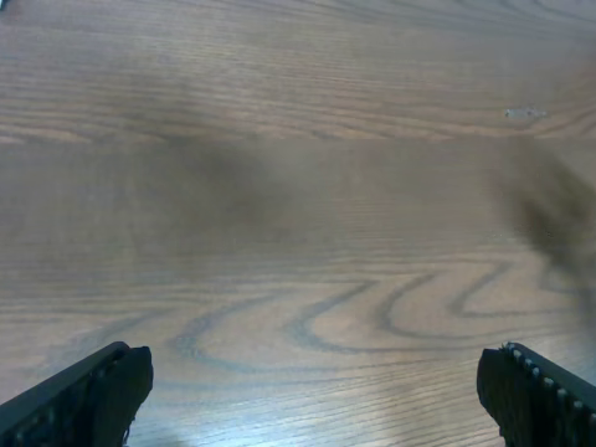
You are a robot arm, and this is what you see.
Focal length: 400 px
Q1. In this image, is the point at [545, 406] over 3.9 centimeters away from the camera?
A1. Yes.

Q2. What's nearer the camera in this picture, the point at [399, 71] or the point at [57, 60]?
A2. point at [57, 60]

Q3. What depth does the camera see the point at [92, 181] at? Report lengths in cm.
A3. 41.2

